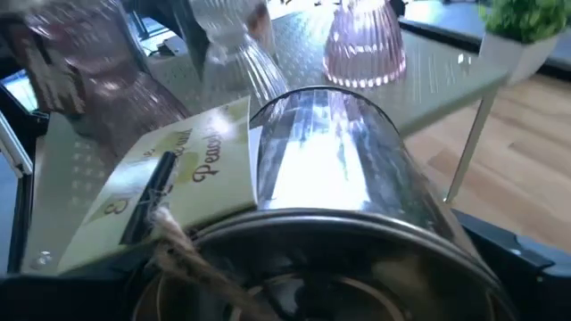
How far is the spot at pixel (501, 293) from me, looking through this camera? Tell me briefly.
Somewhere near 0.067 meters.
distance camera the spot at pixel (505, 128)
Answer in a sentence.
The spot at pixel (505, 128) sits about 0.383 meters away.
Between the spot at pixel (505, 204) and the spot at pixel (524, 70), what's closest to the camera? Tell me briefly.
The spot at pixel (505, 204), it seems.
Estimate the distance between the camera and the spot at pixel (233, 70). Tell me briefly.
Roughly 0.224 meters.
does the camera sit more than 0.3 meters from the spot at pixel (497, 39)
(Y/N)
Y
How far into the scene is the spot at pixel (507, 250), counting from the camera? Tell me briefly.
0.067 meters or so.
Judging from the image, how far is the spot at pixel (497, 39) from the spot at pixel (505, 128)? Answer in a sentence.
My estimate is 0.131 meters.
